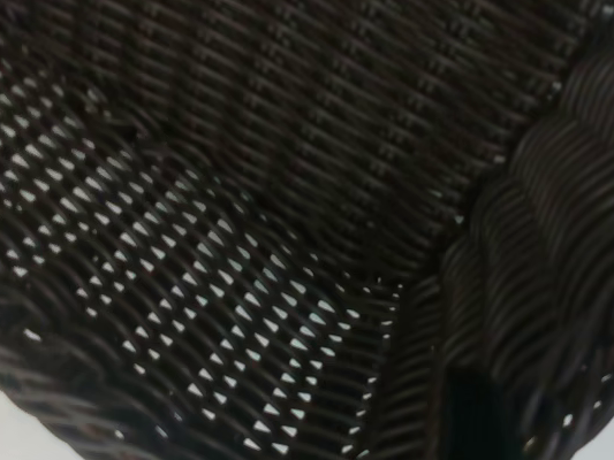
1. Distance of the point at (364, 278) from camera < 0.57 m? Answer yes or no.
Yes
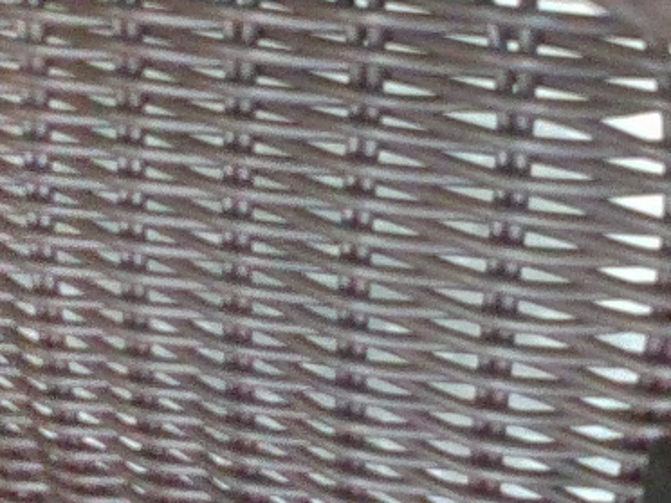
2. Distance of the point at (442, 231) from camera < 0.1 m? Answer yes or no.
No
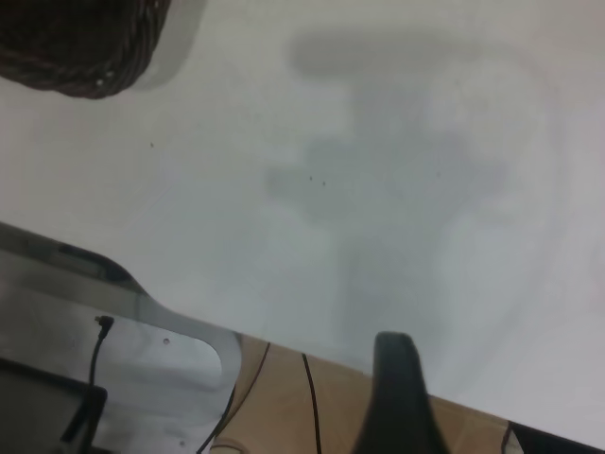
3. Distance of the point at (176, 149) from camera < 0.2 m? Answer yes or no.
No
